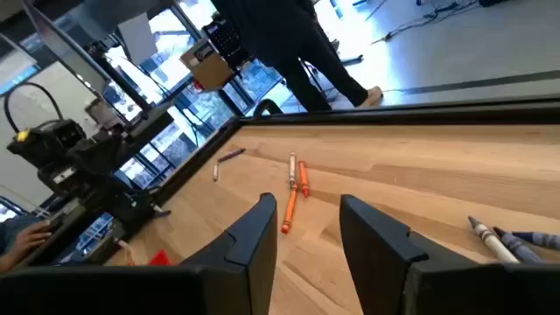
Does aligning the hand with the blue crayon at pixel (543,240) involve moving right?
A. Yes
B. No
A
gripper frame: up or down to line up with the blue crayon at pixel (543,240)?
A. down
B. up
A
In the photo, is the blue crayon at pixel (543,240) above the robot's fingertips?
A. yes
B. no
B
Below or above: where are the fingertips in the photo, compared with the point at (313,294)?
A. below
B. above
B
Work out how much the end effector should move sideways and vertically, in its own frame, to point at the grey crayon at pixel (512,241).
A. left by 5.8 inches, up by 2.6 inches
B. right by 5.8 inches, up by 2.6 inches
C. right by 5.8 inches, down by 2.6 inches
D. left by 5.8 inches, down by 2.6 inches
C
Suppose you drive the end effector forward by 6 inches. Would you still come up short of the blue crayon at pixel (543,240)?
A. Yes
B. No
B
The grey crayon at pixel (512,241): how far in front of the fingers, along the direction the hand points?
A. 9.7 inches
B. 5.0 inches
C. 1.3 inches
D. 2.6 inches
D
